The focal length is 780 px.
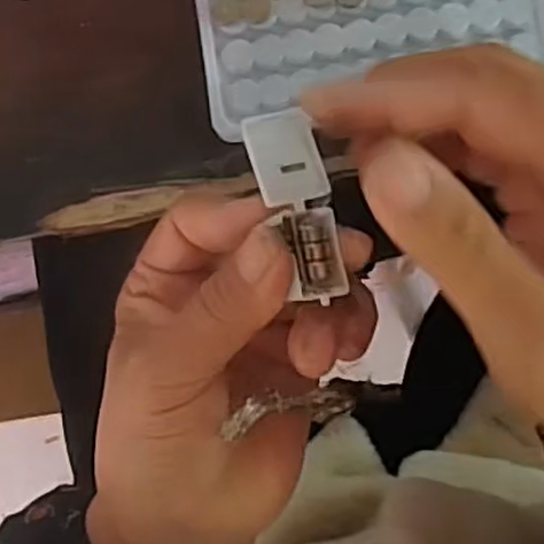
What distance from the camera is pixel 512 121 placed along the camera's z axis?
0.20 metres

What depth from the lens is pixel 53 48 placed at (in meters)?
0.32

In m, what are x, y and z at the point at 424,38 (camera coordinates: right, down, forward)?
(0.056, -0.089, 0.303)

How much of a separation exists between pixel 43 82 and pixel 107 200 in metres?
0.06

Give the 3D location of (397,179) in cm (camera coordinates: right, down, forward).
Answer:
(3.0, -2.3, 19.6)

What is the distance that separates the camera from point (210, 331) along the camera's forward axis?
225mm

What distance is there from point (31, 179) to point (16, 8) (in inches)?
2.98

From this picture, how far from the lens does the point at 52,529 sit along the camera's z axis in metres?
0.27

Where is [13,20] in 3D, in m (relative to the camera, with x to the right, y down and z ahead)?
(-0.113, -0.111, 0.322)

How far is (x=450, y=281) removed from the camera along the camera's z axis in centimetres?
19.7

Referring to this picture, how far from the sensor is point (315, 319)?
229 mm

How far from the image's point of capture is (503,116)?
0.20m

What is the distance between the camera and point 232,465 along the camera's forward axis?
0.25 m

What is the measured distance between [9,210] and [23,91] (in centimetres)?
5.3

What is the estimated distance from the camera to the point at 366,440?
43.5cm
